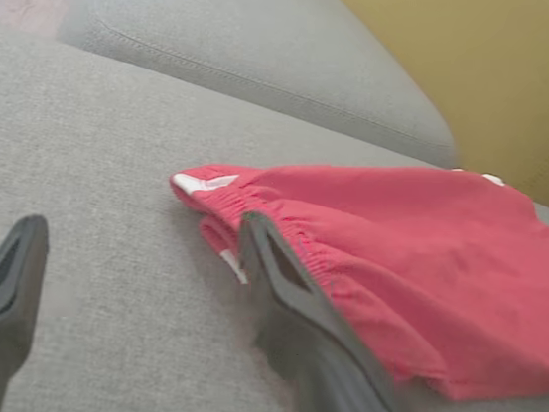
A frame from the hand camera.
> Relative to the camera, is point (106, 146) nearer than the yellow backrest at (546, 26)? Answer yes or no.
yes
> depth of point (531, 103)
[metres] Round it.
0.73 m
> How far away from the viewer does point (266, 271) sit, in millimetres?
91 mm
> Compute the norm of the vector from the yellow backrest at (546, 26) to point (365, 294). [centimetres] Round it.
69 cm
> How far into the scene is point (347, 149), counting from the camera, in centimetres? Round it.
43 cm
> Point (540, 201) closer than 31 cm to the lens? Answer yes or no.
no
